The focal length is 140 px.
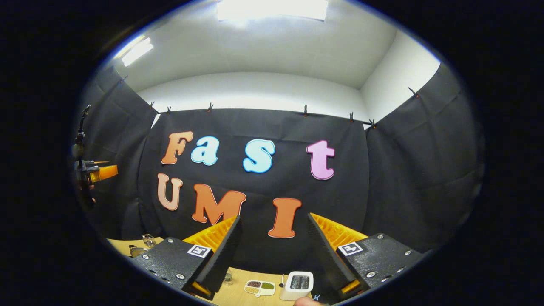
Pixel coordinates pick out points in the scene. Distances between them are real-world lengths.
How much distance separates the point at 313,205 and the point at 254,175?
0.37 m

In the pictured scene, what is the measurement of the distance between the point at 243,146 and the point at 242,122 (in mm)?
188

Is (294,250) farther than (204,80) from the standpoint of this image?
No

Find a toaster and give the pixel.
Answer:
[298, 285]

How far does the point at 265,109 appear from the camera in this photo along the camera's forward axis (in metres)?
0.83

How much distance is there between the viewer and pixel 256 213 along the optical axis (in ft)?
2.31

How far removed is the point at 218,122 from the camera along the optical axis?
2.746 feet

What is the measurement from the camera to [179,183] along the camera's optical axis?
75.7cm

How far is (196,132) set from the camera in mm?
837

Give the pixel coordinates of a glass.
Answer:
[148,240]

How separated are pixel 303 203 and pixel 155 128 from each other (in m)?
1.33

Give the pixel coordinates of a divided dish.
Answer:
(260, 287)

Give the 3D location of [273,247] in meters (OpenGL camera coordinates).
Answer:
(0.025, -0.511, -0.653)

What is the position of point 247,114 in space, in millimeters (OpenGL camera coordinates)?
(-141, 370, -829)

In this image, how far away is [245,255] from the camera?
0.65 m

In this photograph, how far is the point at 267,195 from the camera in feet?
2.37

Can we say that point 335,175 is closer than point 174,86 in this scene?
Yes

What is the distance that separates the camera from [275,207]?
704 millimetres

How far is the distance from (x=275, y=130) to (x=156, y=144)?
96.0 centimetres
